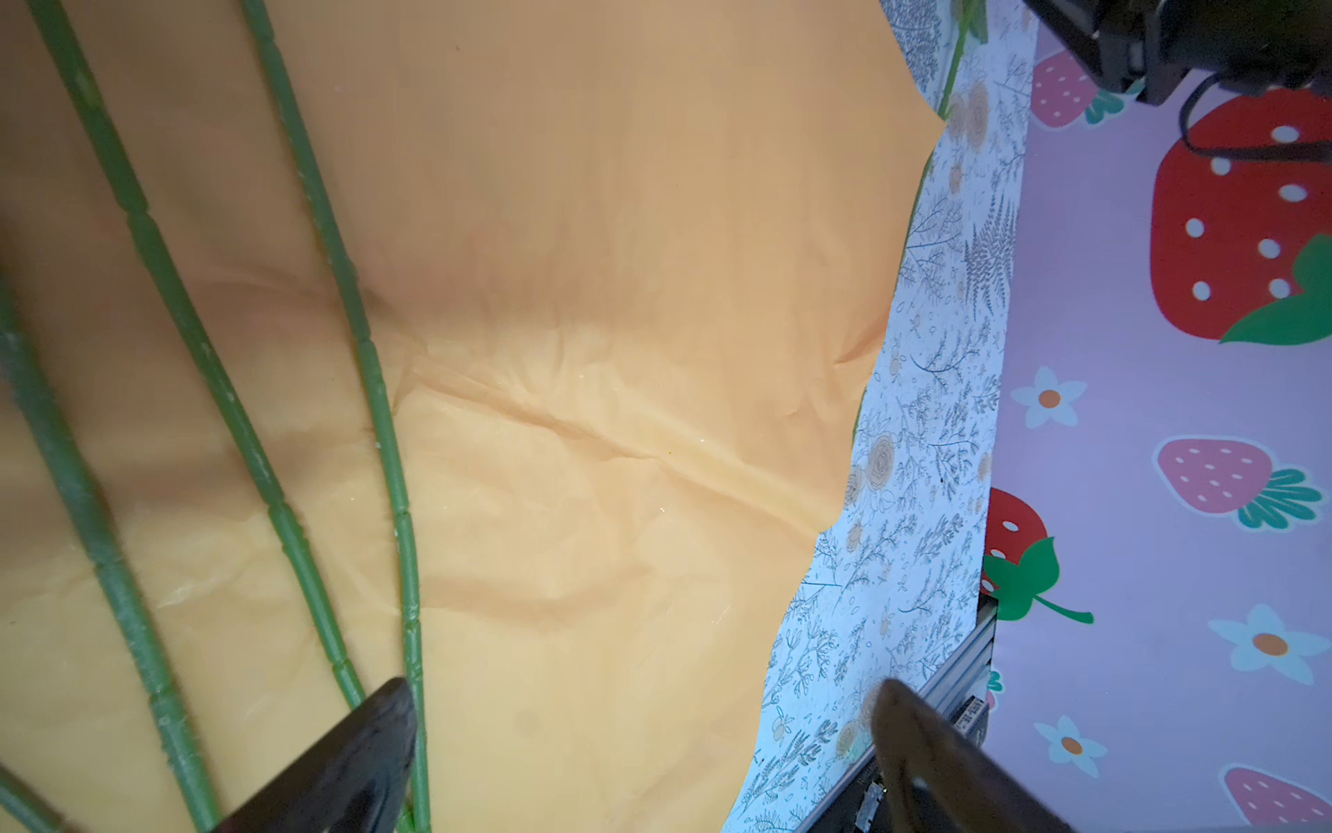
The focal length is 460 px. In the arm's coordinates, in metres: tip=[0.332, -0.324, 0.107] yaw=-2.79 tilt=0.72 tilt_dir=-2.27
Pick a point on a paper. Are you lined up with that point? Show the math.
Paper: pixel (621, 186)
Where the gripper would land if it went straight down: (483, 556)
Gap right in the picture: about 0.058 m
Gap up in the picture: about 0.129 m
Picture right, in the arm's axes = (cos(yaw), sin(yaw)) = (cos(-2.79), sin(-2.79)) = (-0.939, -0.344)
Picture up, in the arm's axes = (-sin(yaw), cos(yaw)) = (0.344, -0.939)
Move = gap right * picture right + gap up * picture up = 0.058 * (-0.939, -0.344) + 0.129 * (0.344, -0.939) = (-0.010, -0.141) m
Goal = tip + move = (0.332, -0.324) + (-0.010, -0.141) = (0.322, -0.465) m
Distance to move = sqrt((-0.010)^2 + (-0.141)^2) = 0.141 m
Lined up (within 0.02 m)? 0.141 >= 0.02, so no
